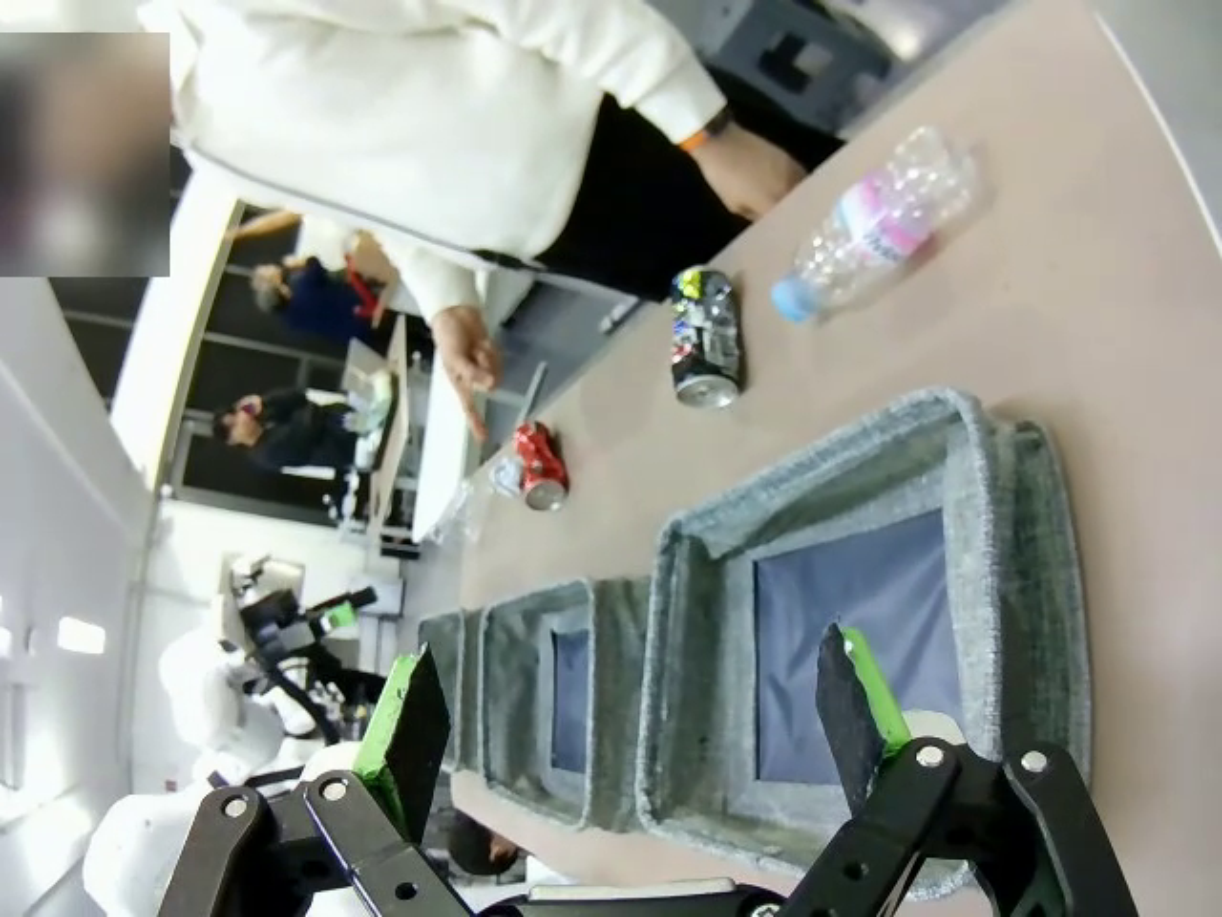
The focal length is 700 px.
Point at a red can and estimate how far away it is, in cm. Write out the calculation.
Pixel: (545, 476)
Opposite edges: (535, 423), (549, 510)
Apparent size = √((549 - 535)² + (510 - 423)²) = 88 px
Physical size ≈ 11.8 cm
Depth = focal length × physical size / apparent size = 700 × 11.8 / 88 = 93.9 cm
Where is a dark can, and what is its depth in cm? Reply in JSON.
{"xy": [707, 354], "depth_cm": 54.4}
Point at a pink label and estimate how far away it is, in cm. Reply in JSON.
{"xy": [888, 237], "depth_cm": 37.5}
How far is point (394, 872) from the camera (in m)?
0.076
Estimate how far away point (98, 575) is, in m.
3.640
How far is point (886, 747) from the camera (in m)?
0.100
